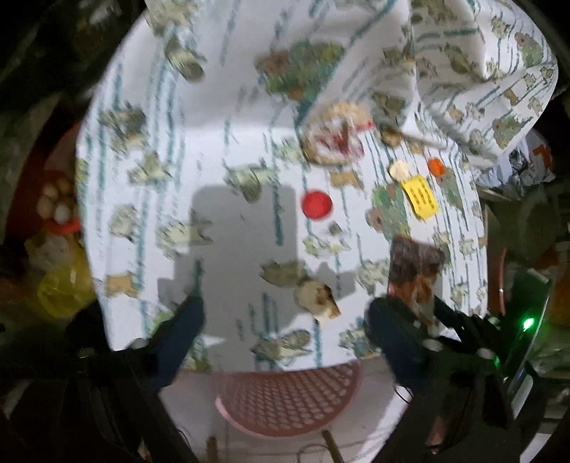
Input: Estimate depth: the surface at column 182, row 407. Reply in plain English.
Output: The depth is 40.7 cm.
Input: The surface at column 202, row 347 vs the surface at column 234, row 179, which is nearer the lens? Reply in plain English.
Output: Looks like the surface at column 202, row 347.
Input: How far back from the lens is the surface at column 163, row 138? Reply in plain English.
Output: I'd estimate 18.8 cm.
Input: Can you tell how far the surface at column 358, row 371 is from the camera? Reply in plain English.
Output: Looks like 30.1 cm.
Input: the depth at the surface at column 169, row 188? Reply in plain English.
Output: Approximately 18.6 cm.
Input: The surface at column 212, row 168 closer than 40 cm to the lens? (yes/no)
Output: Yes.
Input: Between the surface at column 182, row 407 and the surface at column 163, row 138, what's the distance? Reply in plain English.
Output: I get 62.0 cm.
